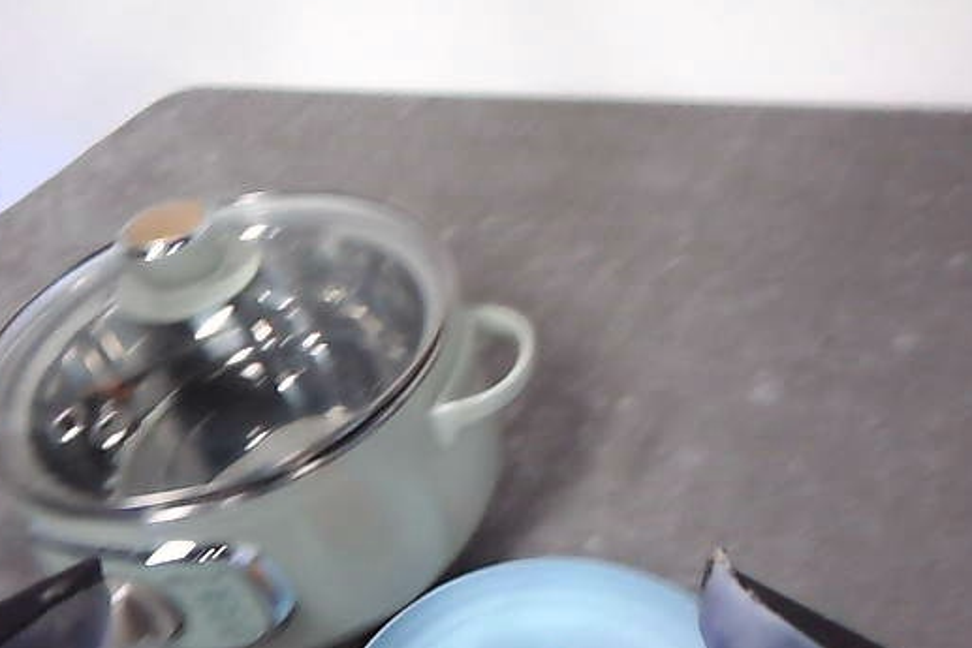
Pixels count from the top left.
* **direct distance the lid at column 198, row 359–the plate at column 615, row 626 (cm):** 28.0
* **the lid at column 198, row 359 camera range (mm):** 506
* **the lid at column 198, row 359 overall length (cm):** 22.5
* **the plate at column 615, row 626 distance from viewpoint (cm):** 39.8
